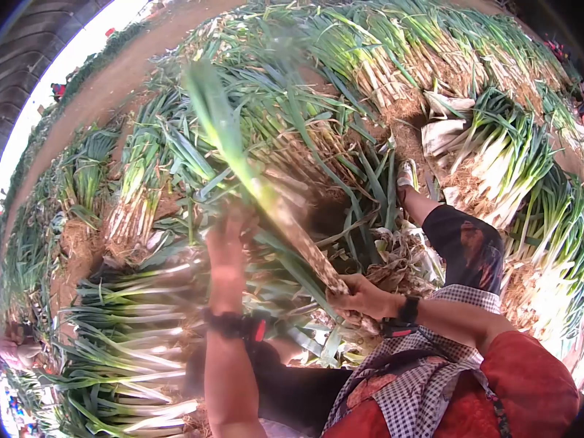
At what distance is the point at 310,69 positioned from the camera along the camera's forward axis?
109.6 centimetres

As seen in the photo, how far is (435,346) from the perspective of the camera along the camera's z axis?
33.5 centimetres

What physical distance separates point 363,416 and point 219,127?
1.659 ft

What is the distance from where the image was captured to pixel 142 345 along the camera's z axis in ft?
2.072

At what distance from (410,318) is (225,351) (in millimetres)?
321

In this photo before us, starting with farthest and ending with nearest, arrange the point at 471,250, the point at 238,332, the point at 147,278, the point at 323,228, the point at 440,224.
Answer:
the point at 147,278 > the point at 323,228 > the point at 440,224 > the point at 471,250 > the point at 238,332

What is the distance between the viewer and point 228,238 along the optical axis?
317mm

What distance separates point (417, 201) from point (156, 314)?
1135 millimetres

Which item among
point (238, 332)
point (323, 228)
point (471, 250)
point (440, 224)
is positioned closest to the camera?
point (238, 332)

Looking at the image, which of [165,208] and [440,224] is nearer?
[440,224]

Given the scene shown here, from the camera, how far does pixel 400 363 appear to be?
1.058ft

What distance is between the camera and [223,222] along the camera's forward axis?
1.087 feet

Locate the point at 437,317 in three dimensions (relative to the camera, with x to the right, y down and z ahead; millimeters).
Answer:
(247, 161, 294)

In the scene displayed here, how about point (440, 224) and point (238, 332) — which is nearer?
point (238, 332)

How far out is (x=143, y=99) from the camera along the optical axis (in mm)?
1473

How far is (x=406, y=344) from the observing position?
39.6 centimetres

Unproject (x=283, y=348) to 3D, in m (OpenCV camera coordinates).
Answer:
(-0.023, 0.368, 0.564)

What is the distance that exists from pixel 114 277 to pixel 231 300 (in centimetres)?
113.9

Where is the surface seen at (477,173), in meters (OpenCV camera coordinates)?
(0.724, -0.192, 0.642)

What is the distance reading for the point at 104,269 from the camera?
1.001 metres

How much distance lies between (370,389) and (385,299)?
169mm

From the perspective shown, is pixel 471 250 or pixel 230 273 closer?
pixel 230 273

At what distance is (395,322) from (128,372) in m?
0.918
